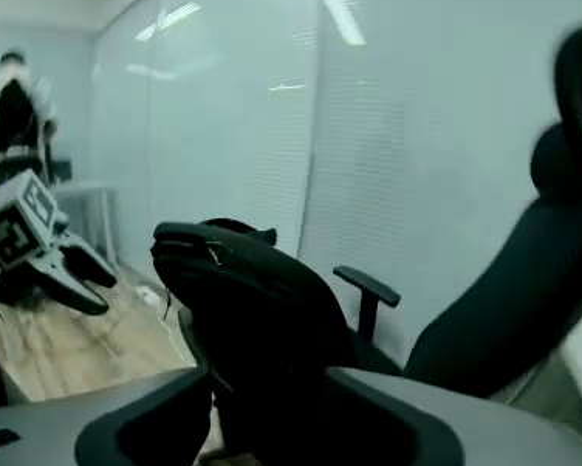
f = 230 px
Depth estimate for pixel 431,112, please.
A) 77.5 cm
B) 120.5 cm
A

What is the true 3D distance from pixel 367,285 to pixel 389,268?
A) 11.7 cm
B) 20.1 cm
B

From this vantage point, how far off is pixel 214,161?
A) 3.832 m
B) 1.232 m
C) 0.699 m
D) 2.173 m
B

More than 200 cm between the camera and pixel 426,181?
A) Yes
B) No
B

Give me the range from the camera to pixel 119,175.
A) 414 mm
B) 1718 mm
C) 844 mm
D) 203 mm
B

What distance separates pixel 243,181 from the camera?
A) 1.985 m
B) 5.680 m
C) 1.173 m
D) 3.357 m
C

